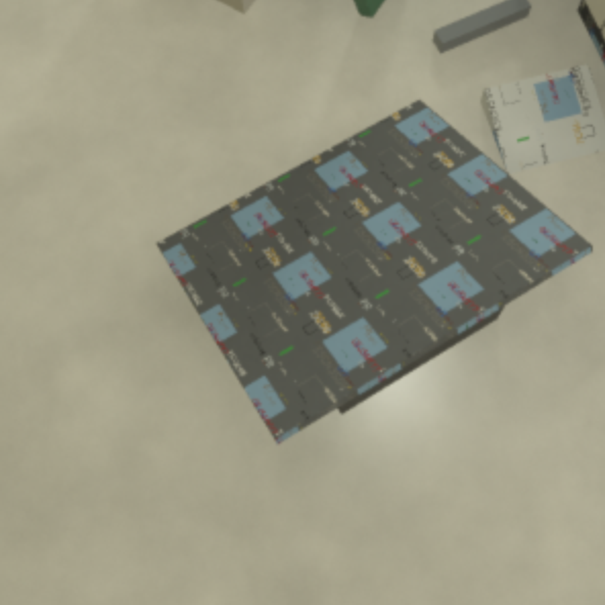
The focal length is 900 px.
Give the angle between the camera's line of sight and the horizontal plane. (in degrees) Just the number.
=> 72
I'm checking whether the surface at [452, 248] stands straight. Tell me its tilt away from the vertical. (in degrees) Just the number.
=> 65
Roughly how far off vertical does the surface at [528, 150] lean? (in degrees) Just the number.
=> 74
